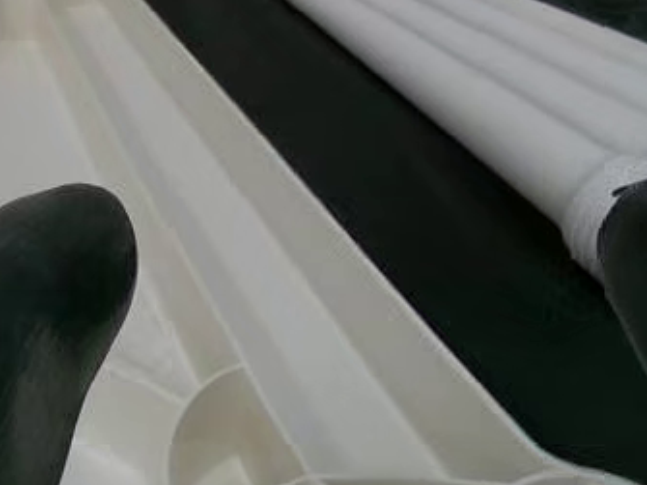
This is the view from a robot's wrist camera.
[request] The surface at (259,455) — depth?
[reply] I'd say 182 mm.
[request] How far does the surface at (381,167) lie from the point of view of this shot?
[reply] It's roughly 347 mm from the lens.
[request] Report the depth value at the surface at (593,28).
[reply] The depth is 468 mm.
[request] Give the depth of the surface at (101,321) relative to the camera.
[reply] 88 mm or so.
